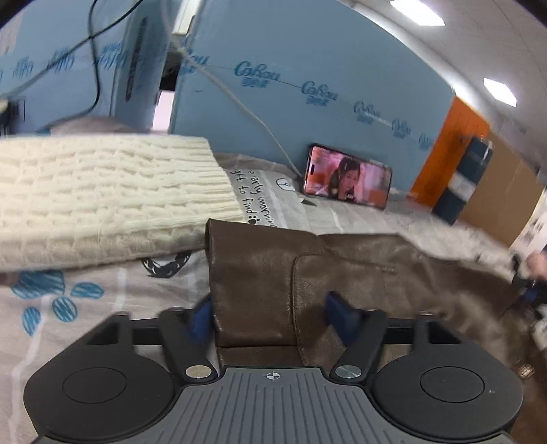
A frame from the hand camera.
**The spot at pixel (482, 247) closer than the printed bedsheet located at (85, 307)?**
No

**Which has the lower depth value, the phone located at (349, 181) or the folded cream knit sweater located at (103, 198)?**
folded cream knit sweater

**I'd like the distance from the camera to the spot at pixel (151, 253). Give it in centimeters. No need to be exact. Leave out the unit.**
15

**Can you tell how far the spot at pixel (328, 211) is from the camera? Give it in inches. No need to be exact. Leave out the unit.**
11

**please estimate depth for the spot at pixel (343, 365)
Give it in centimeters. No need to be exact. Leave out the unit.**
6

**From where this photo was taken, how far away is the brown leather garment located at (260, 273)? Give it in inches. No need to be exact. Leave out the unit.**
5

